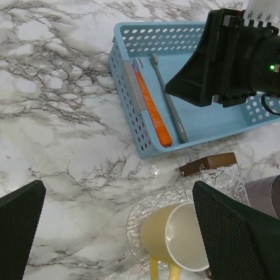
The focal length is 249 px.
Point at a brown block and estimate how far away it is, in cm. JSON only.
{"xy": [208, 165], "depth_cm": 37.0}
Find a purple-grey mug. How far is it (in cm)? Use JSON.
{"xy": [279, 199], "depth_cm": 44.2}
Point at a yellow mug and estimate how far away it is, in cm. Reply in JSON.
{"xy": [175, 244], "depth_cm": 37.8}
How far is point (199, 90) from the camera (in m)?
0.301
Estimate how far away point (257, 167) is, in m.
0.512
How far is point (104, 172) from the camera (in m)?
0.389
